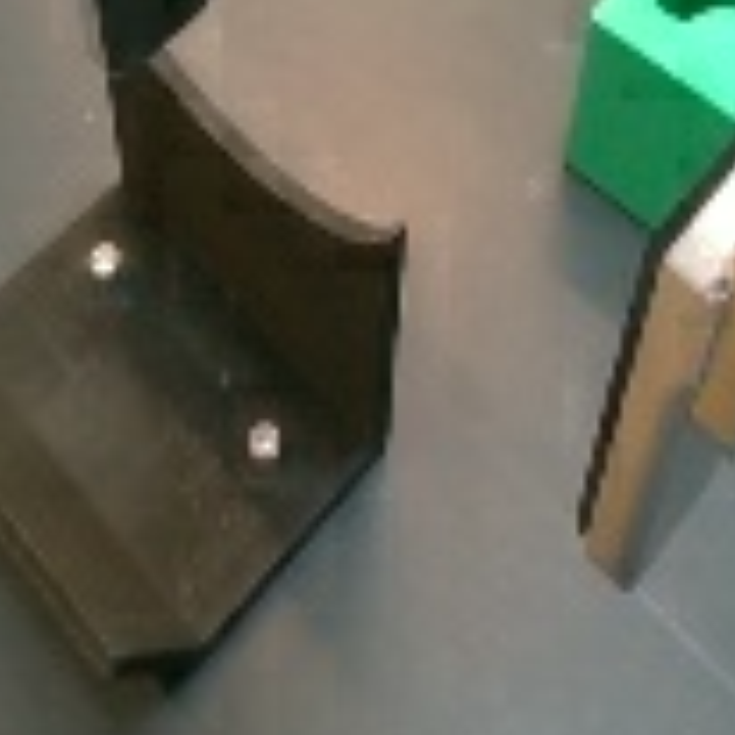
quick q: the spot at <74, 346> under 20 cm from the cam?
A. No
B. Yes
A.
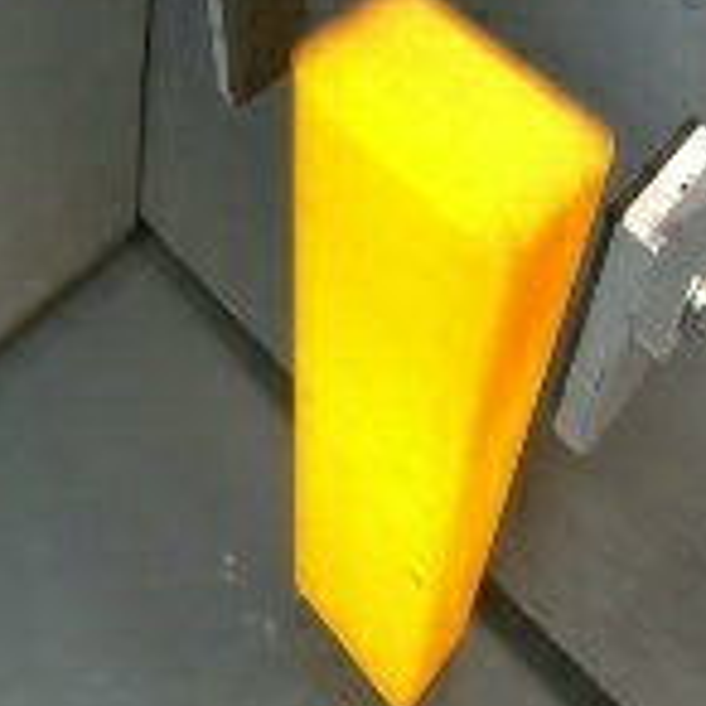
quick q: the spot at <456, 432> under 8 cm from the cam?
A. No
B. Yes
A.
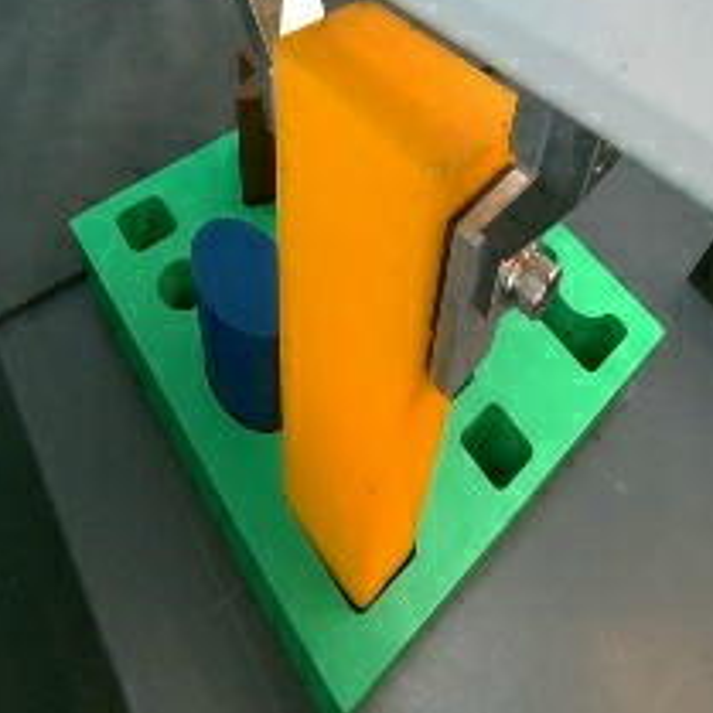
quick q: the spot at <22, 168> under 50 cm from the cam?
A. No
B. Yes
B.
